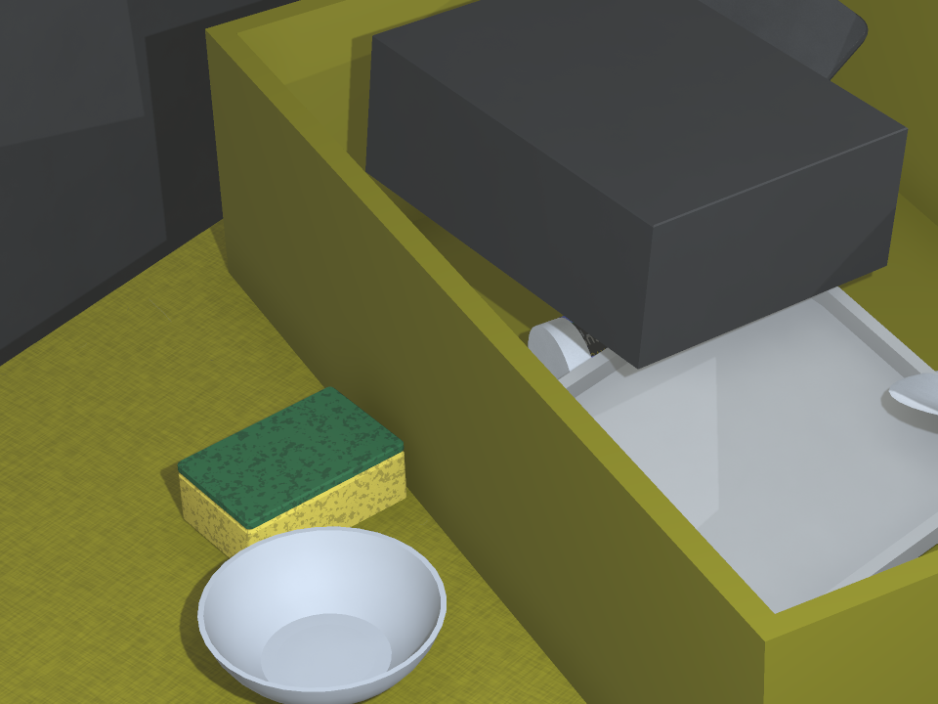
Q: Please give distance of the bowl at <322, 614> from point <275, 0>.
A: 62 centimeters.
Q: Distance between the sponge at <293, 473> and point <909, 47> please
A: 47 centimeters.
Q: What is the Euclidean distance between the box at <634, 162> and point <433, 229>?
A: 29 centimeters.
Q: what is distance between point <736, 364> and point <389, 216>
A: 22 centimeters.
